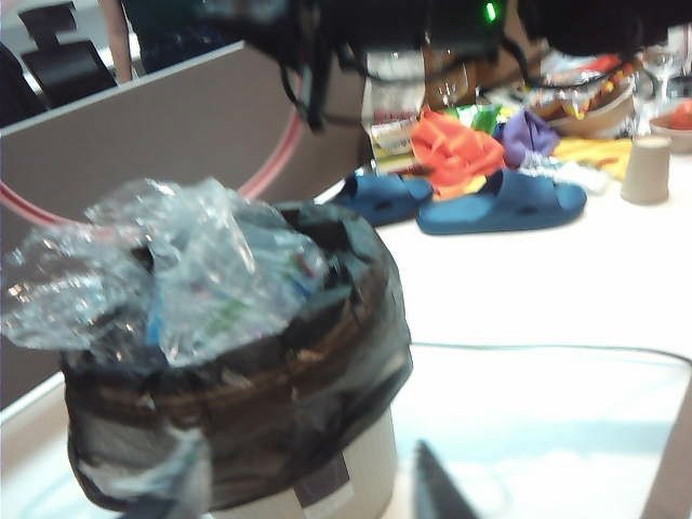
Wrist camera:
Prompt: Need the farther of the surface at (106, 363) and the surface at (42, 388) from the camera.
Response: the surface at (42, 388)

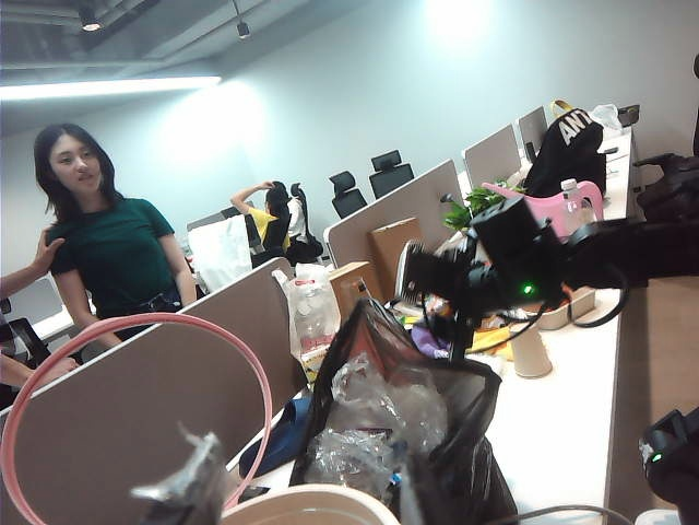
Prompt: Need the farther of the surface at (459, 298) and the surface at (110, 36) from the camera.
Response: the surface at (110, 36)

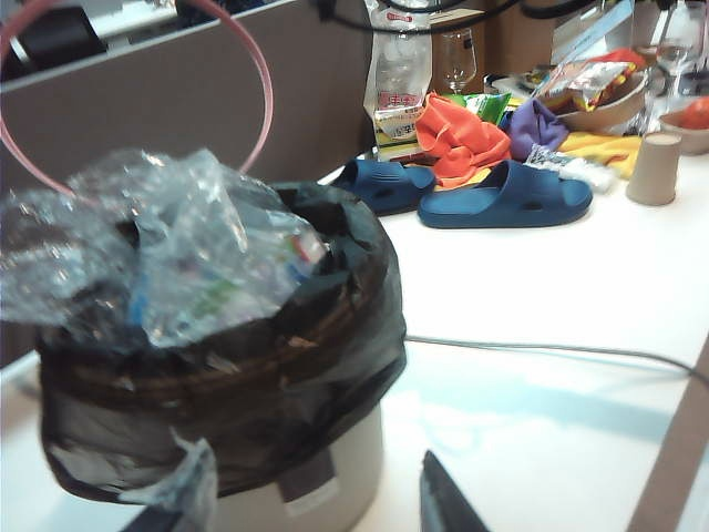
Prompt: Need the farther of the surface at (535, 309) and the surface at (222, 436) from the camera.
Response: the surface at (535, 309)

